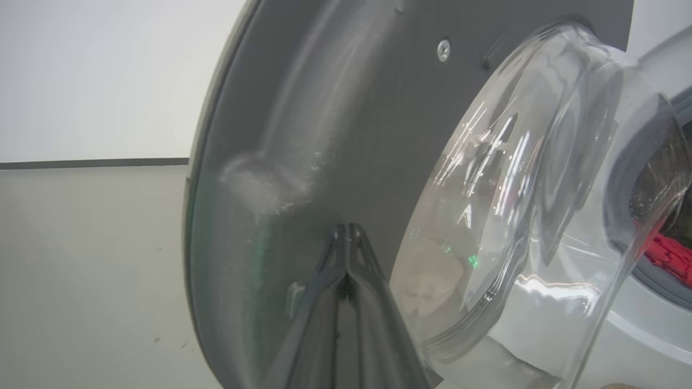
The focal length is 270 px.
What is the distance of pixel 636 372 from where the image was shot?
0.392 m

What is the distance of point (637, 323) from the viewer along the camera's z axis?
382mm
